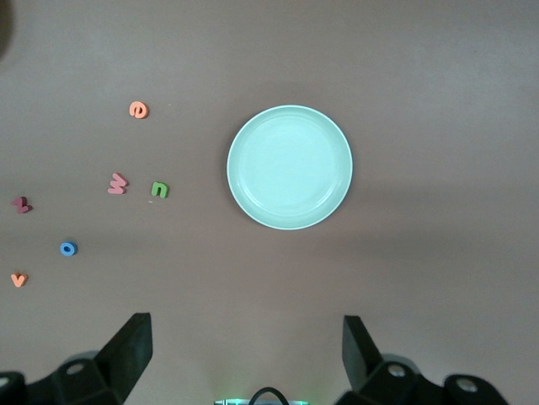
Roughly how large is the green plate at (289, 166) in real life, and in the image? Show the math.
Real size: about 19.8 cm
Edge pixels: (226, 167), (352, 167)
Size in pixels = 352 - 226 = 126 px
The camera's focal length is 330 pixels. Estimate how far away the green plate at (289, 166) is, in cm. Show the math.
Distance = focal length * real size / size in pixels = 330 * 19.8 / 126 = 51.9 cm
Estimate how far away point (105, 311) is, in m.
0.607
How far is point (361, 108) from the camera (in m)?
0.516
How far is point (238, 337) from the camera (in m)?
0.623
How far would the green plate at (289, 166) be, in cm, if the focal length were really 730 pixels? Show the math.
Distance = focal length * real size / size in pixels = 730 * 19.8 / 126 = 114.7 cm
